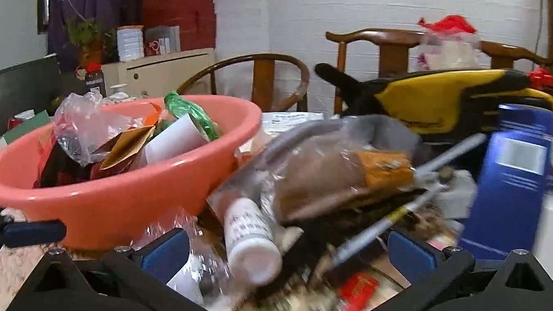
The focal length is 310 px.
Is the width of the white bottle at (252,254) smaller than 7 cm? Yes or no? -> Yes.
Which way must the pink basin at (104,213) move to reach the white bottle at (252,254), left or right? -> right
